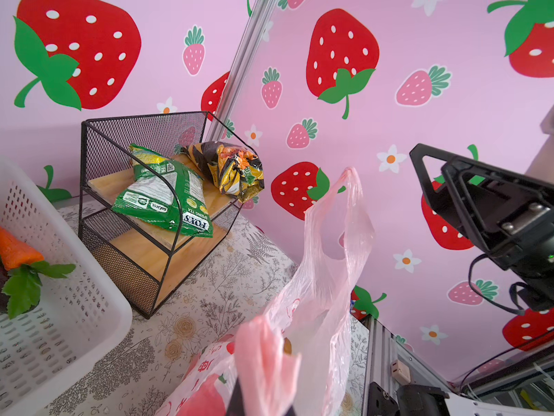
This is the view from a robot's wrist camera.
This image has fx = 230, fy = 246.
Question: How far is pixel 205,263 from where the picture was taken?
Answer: 531 millimeters

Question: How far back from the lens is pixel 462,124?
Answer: 531 millimeters

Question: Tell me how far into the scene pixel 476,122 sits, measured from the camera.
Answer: 521 millimeters

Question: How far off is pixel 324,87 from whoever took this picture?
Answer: 621 millimeters

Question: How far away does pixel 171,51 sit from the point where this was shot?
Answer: 499 millimeters

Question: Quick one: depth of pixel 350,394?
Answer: 490 millimeters

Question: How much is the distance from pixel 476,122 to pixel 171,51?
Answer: 657 millimeters

